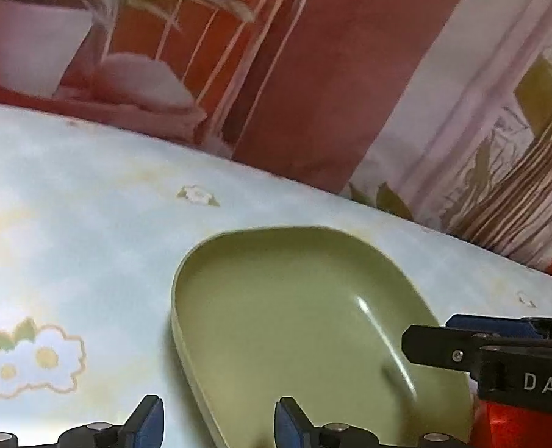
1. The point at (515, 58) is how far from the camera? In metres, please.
0.349
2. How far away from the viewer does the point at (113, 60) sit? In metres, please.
0.347
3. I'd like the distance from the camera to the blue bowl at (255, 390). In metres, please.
blue bowl not visible
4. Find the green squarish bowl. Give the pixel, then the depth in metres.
(286, 326), 0.218 meters
